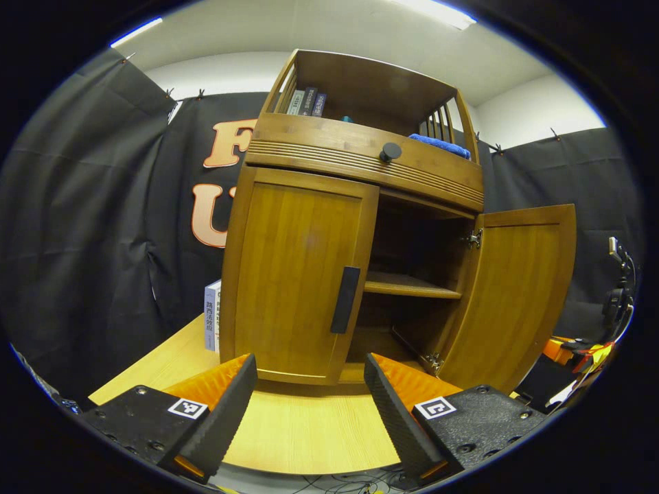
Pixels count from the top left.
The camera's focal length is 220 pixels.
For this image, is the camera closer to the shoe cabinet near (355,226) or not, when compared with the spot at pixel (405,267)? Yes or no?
yes
